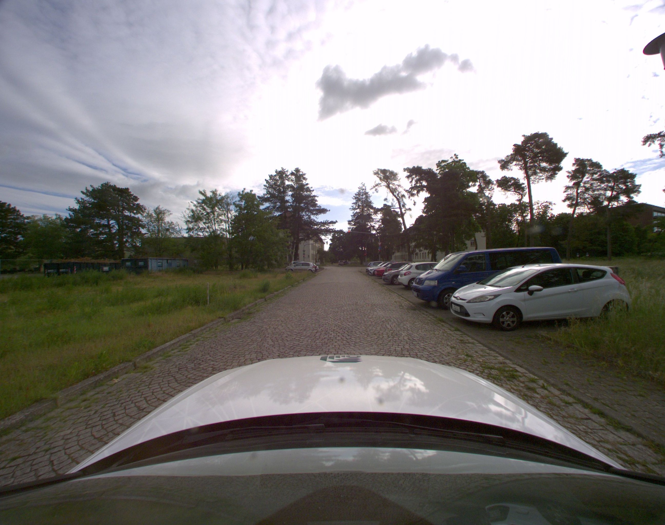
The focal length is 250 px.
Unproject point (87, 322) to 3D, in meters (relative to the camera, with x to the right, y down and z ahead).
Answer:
(-5.70, 1.39, 5.69)

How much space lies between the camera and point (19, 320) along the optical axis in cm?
639

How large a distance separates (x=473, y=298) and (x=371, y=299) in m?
4.32

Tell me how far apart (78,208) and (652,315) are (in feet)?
232

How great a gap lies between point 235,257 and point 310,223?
23.2 meters

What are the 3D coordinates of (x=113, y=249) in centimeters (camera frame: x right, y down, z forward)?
(-4354, -215, 4838)

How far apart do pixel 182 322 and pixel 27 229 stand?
8678cm

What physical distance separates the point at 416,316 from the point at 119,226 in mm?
65312

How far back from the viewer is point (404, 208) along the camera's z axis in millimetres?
51535

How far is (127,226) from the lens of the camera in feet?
176

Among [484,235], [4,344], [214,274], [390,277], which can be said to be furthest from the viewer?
[484,235]

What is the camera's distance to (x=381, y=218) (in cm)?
7087

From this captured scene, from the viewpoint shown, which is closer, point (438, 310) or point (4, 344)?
point (4, 344)

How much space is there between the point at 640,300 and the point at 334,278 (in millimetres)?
18488

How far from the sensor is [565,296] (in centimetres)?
572

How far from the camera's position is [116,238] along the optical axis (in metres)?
49.2

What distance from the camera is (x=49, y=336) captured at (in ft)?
15.9

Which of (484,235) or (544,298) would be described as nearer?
(544,298)

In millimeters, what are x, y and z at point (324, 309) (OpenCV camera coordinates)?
(-416, 1517, 7945)

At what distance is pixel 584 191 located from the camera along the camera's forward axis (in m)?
52.2

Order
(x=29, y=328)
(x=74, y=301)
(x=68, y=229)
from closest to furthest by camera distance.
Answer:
(x=29, y=328)
(x=74, y=301)
(x=68, y=229)

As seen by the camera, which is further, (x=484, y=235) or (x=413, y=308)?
(x=484, y=235)

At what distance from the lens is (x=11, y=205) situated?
193 ft
